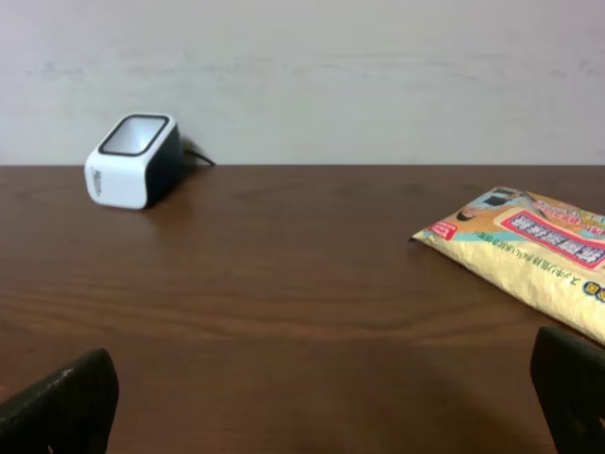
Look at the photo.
- When you look at this picture and think about how far things are from the camera, which would you say is nearer, point (x=109, y=235) or point (x=580, y=355)?
- Pretty sure it's point (x=580, y=355).
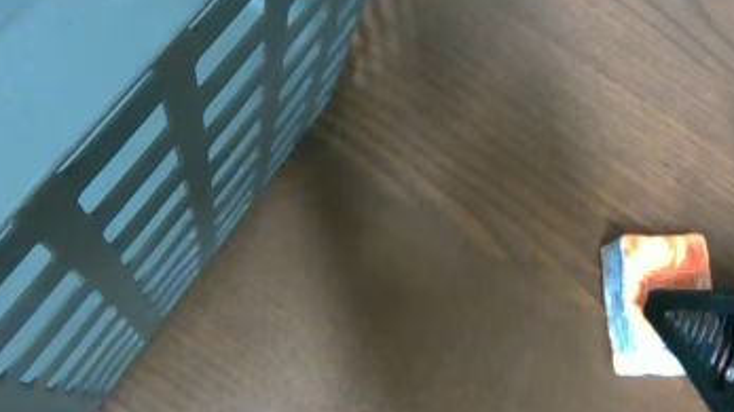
- When you look at this picture and think about how far things are from the camera, which would you say is nearer, point (x=362, y=394) or point (x=381, y=68)?
- Pretty sure it's point (x=362, y=394).
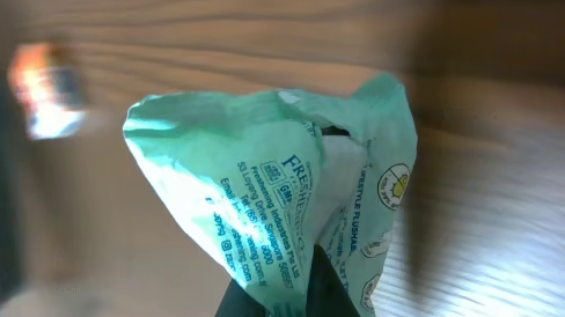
- When you look at this picture and think about how far things are from the camera, which would you say is nearer, point (x=412, y=41) or point (x=177, y=241)?
- Pretty sure it's point (x=412, y=41).
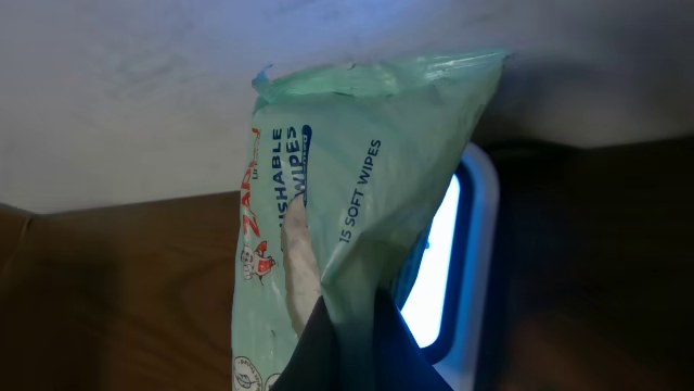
- When you look at this picture and think about how far things are from the camera, which would you say is nearer, point (x=602, y=104) or point (x=477, y=320)?
- Pretty sure it's point (x=477, y=320).
